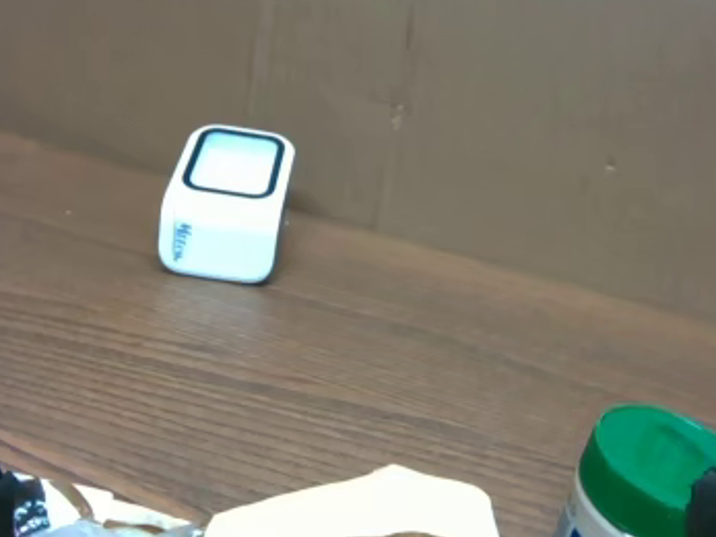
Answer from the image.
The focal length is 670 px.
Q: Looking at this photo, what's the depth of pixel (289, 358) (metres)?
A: Looks like 0.443 m.
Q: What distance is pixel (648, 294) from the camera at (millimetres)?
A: That's 593 mm.
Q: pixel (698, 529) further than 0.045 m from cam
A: yes
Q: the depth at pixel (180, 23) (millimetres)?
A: Somewhere near 644 mm.
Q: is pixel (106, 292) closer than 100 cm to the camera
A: yes
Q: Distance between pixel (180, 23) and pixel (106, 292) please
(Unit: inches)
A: I'd say 11.8 in.
